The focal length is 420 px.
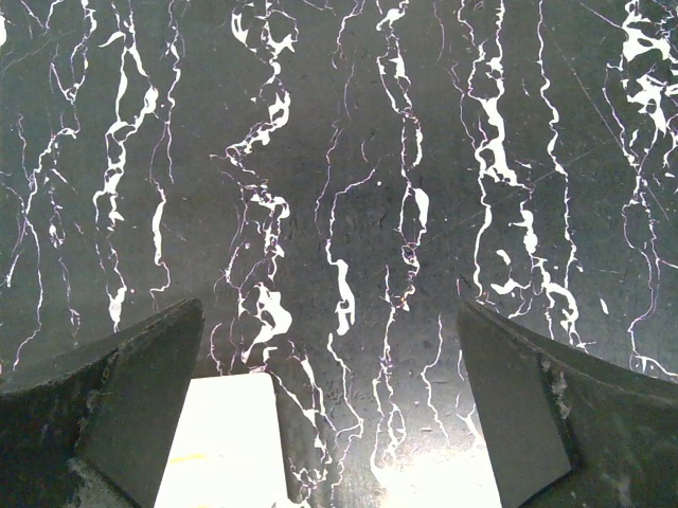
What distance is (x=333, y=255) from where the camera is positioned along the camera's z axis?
29.6cm

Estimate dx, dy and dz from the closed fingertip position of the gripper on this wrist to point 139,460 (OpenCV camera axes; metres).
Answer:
(-0.047, 0.032, -0.046)

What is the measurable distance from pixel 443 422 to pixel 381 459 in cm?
4.9

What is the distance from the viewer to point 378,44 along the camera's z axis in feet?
0.977

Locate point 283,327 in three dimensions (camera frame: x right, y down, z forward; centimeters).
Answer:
(-3.4, 5.0, 29.9)

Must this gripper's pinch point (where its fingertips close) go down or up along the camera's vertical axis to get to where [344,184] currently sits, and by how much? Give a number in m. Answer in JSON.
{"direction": "up", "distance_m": 0.071}

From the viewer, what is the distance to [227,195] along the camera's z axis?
0.311 metres

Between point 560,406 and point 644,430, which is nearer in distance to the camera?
point 644,430

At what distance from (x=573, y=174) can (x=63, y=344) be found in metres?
0.398

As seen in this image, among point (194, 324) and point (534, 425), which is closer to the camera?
point (534, 425)

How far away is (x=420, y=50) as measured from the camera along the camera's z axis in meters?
0.293

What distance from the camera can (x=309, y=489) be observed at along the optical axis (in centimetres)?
28.9

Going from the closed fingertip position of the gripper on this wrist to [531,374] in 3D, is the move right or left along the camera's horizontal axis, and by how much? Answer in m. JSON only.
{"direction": "right", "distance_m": 0.046}

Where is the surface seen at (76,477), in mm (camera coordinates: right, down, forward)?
(-48, 42, 78)

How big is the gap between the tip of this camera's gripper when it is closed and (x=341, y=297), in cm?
14.4

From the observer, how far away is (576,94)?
0.274m

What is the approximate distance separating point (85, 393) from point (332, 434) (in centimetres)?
23.5

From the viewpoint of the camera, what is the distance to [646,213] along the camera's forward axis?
0.264 m

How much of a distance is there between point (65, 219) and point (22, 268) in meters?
0.055

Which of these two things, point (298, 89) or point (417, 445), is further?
point (298, 89)

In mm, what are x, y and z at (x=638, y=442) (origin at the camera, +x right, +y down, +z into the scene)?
(46, 28, 61)

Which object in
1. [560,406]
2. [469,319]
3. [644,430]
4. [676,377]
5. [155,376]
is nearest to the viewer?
[644,430]

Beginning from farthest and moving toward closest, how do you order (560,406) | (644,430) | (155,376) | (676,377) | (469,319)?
(676,377)
(469,319)
(155,376)
(560,406)
(644,430)

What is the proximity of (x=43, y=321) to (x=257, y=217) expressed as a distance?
197mm

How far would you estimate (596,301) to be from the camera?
26.6 cm

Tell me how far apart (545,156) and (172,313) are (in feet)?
0.844

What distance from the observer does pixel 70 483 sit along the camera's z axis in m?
0.077
